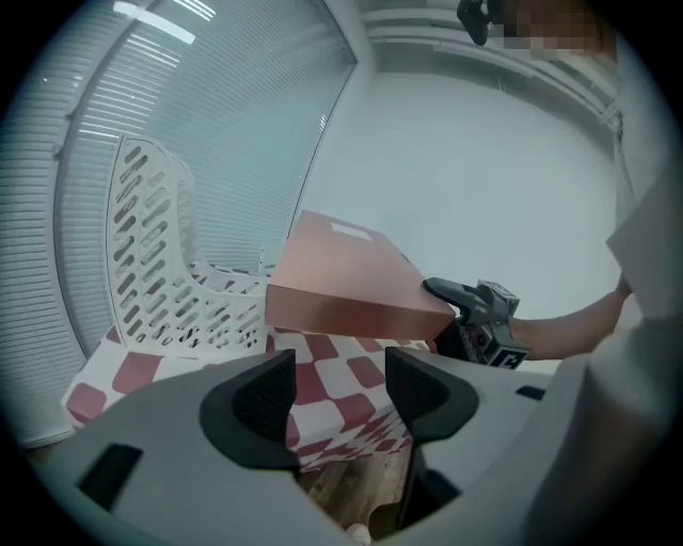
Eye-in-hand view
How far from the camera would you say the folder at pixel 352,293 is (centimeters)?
Close to 17.1 cm.

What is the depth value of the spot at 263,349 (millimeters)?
That's 258 mm.

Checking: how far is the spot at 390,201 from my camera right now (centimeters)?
I'd say 92.8 cm.

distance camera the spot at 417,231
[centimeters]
Maybe 87.8 cm.

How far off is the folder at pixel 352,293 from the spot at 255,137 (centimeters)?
~83.3 cm

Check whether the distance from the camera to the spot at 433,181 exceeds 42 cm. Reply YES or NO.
YES.

